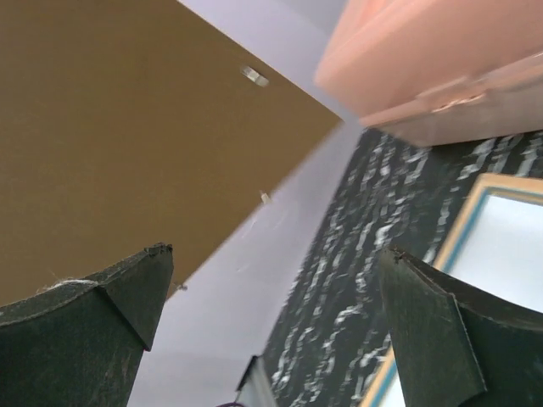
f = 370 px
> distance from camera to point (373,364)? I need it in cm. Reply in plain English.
The camera is separated from point (373,364) by 47.0 cm.
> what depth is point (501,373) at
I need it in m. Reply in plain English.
Point (501,373) lies at roughly 0.062 m from the camera.
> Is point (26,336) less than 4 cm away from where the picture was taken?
no
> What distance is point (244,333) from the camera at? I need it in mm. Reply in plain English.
Point (244,333) has a depth from the camera of 838 mm.
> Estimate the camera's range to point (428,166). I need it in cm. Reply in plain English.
In this image, the depth of point (428,166) is roughly 54.6 cm.
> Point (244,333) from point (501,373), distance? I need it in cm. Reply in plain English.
The Euclidean distance from point (244,333) to point (501,373) measures 82.7 cm.
